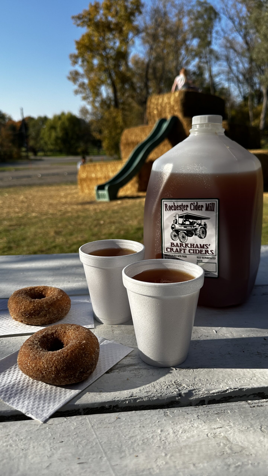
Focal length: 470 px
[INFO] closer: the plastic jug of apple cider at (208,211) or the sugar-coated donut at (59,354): sugar-coated donut
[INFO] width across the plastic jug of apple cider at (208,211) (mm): 151
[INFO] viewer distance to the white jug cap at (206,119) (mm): 585
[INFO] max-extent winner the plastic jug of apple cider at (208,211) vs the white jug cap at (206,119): plastic jug of apple cider
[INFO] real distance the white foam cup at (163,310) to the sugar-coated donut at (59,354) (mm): 109
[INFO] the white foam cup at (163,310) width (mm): 65
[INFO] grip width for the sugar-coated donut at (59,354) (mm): 81
